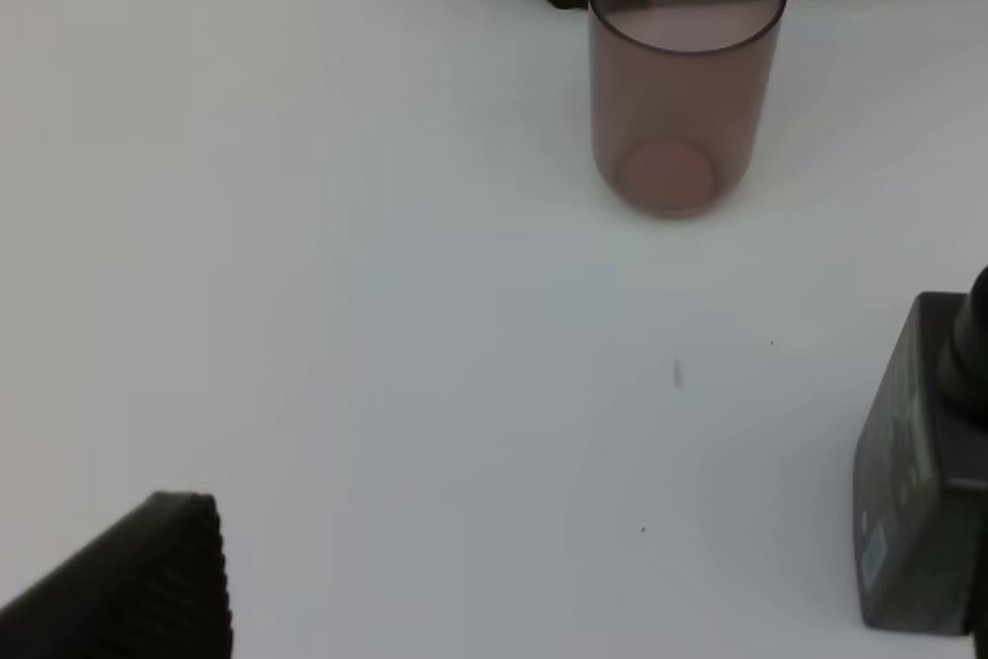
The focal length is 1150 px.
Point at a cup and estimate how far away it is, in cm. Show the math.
Pixel: (688, 67)
Endpoints: (589, 50), (766, 90)
Span in the image = √((766 − 589)² + (90 − 50)²) = 181 px
Real span ≈ 6.1 cm
Depth = focal length × real span / span in the image = 1150 × 6.1 / 181 = 38.8 cm
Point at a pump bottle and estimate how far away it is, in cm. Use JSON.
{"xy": [975, 444], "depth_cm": 26.8}
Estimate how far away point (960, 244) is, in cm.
43.2
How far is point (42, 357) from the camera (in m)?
0.405
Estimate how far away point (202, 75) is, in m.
0.496
